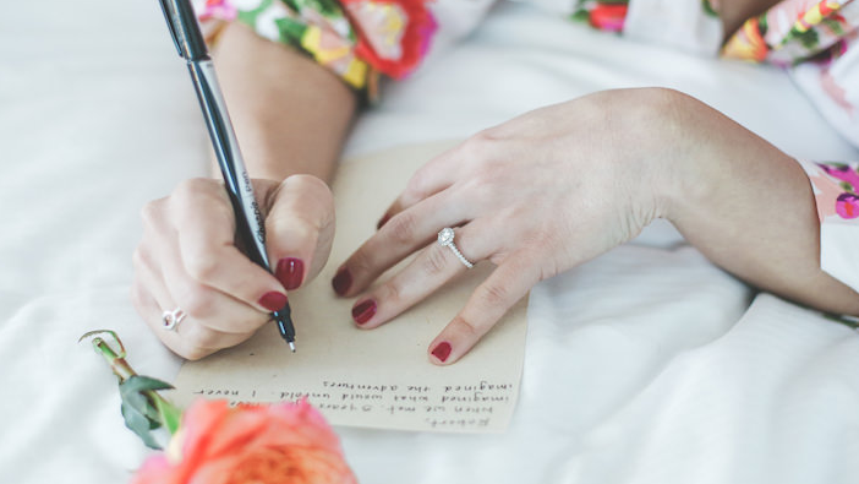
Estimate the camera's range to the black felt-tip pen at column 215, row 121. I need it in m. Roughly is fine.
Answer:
0.37 m
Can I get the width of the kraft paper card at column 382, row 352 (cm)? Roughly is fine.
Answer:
13 cm
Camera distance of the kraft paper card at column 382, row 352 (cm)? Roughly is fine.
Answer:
41 cm
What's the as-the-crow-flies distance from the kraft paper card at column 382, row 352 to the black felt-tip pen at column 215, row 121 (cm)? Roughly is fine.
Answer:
11 cm
